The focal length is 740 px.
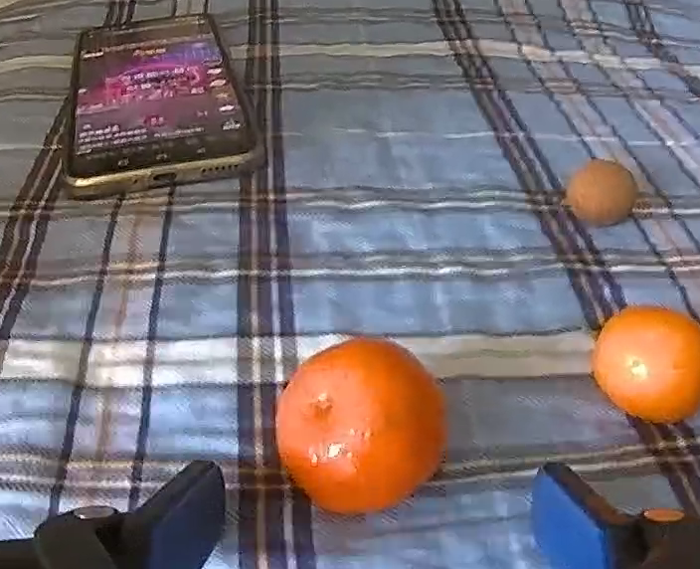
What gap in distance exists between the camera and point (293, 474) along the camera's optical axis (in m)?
0.16

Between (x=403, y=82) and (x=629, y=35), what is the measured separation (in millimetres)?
168

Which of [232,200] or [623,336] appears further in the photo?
[232,200]

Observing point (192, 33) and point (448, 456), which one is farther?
point (192, 33)

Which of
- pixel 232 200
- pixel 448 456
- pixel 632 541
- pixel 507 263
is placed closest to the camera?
pixel 632 541

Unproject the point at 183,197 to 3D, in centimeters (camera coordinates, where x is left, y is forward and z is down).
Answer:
(6.1, 26.5, -3.2)

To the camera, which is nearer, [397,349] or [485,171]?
[397,349]

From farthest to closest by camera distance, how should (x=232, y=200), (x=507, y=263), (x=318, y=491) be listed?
(x=232, y=200) > (x=507, y=263) > (x=318, y=491)

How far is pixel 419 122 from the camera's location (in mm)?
314

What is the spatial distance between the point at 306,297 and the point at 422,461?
8.3 centimetres

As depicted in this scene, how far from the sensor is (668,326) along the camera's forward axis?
18.3 centimetres

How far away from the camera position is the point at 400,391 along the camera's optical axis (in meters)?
0.16

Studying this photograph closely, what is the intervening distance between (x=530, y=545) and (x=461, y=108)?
216mm

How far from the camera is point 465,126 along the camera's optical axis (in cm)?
31.3

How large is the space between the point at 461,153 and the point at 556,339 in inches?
4.21

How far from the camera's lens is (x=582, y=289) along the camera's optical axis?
0.763ft

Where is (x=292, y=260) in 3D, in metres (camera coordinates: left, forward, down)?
(0.018, 0.240, -0.008)

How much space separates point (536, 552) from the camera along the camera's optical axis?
158mm

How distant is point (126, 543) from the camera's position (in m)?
0.10

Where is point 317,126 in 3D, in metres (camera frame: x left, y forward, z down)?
(0.014, 0.308, -0.066)

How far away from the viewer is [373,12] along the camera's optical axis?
0.40m

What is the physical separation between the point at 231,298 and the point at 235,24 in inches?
9.07

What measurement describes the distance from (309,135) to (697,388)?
0.609ft
